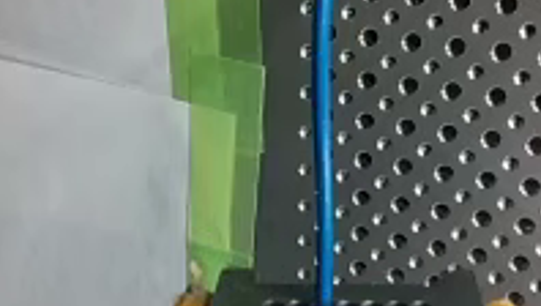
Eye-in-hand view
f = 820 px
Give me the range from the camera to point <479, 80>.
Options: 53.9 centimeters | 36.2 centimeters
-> 36.2 centimeters
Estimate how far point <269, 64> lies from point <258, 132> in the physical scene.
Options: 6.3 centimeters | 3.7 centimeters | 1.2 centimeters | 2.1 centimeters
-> 3.7 centimeters
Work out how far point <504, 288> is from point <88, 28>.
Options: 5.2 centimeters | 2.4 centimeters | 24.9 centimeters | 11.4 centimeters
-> 24.9 centimeters
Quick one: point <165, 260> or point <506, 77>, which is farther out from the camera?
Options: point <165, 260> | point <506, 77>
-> point <165, 260>
